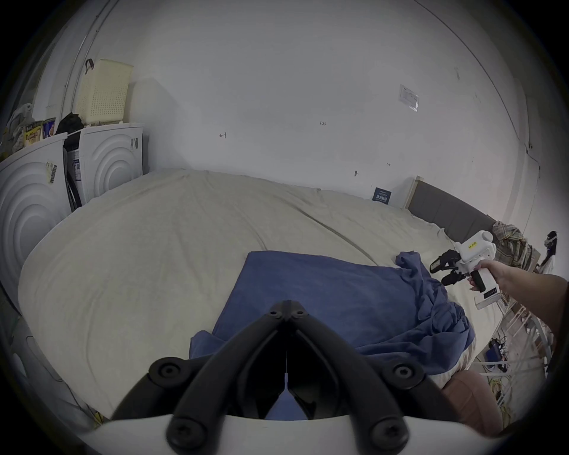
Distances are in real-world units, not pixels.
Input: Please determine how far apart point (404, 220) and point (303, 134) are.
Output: 85.5 cm
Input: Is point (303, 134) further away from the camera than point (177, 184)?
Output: yes
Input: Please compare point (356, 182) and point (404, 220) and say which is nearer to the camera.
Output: point (404, 220)
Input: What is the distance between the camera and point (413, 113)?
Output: 91.8 cm
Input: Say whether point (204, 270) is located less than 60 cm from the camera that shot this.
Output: yes
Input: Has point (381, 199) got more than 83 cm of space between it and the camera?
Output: yes
